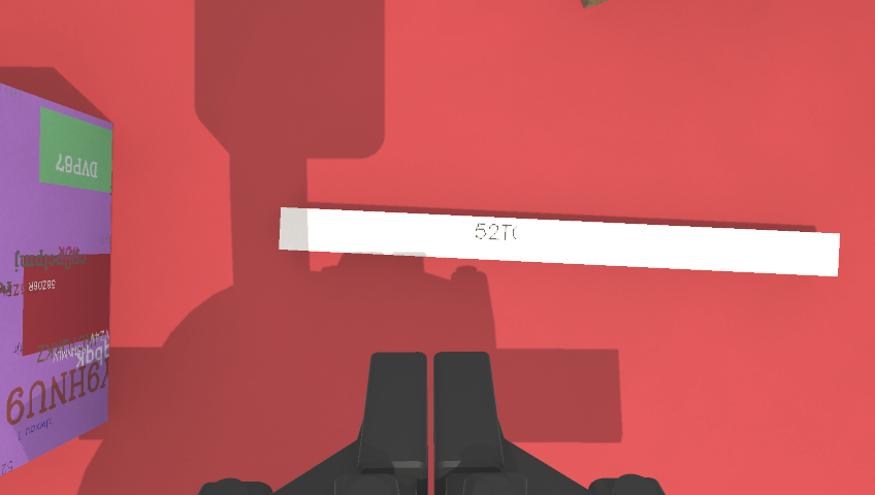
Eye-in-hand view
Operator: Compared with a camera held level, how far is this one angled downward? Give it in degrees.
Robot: 89 degrees
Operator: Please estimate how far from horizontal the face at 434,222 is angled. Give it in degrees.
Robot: 0 degrees
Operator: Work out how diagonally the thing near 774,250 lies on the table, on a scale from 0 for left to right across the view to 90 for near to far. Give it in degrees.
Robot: 3 degrees
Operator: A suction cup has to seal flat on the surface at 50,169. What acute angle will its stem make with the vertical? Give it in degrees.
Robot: 90 degrees
